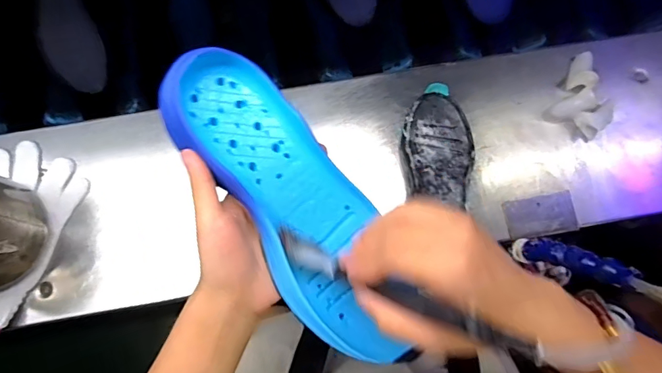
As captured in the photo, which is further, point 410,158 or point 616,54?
point 616,54

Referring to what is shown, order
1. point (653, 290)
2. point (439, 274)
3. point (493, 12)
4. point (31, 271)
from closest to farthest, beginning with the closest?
point (439, 274), point (653, 290), point (31, 271), point (493, 12)

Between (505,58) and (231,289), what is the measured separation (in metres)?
0.483

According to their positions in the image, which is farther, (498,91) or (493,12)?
(493,12)

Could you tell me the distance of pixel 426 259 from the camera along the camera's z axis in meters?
0.244

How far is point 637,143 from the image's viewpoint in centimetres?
59.1

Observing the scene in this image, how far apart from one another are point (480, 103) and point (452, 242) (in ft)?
1.270

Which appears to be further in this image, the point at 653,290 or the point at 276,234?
the point at 653,290

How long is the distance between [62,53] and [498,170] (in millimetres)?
597

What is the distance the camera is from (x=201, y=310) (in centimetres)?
29.9

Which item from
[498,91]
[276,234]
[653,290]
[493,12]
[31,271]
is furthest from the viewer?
[493,12]

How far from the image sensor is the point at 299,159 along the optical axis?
1.113 ft

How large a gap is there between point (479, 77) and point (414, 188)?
0.178 meters

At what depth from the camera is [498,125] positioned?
1.926ft

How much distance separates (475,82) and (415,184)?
165mm

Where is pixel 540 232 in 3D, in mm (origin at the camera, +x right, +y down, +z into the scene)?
(252, 55, 552)

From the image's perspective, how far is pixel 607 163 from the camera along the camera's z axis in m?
0.582

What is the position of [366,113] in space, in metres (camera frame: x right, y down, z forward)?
(0.047, -0.095, 0.593)

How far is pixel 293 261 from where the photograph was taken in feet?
1.032

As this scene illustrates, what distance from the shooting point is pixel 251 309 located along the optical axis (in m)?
0.316

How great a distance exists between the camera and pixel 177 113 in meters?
0.297

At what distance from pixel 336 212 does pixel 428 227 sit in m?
0.104

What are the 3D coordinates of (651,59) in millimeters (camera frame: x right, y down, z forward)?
(434, -172, 624)
